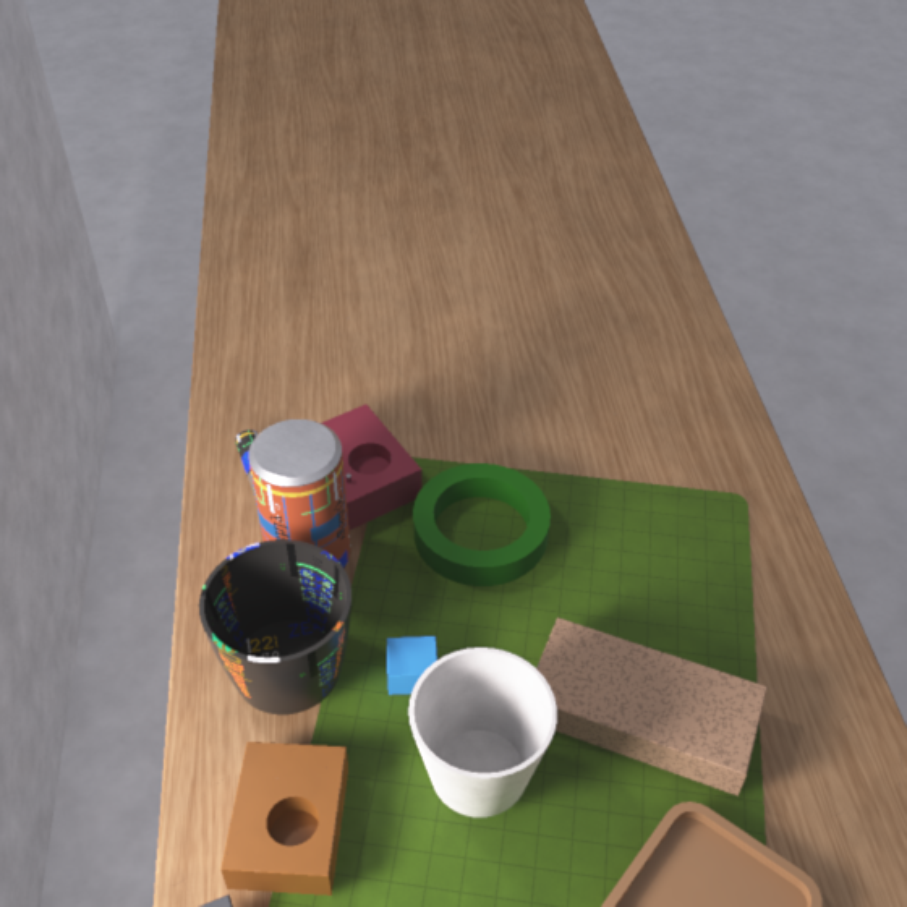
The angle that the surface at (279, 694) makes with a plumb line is 9°.
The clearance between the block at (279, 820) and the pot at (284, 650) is 3.1 cm.
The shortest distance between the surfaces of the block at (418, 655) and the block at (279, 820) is 6.2 cm.
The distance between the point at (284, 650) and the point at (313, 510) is 10.5 cm.
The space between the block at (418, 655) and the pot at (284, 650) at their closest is 2.9 cm.
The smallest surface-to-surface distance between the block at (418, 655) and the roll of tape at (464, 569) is 6.8 cm.
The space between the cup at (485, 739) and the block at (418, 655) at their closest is 3.1 cm.
